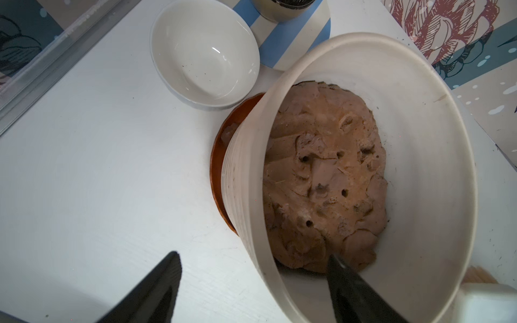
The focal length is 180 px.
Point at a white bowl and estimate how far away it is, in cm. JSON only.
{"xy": [203, 43], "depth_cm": 23.6}
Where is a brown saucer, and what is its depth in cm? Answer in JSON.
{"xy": [219, 148], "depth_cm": 24.7}
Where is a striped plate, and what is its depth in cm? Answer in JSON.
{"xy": [284, 39], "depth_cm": 30.1}
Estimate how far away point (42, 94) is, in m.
0.21
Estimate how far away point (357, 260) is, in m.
0.18
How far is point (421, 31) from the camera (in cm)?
42.0
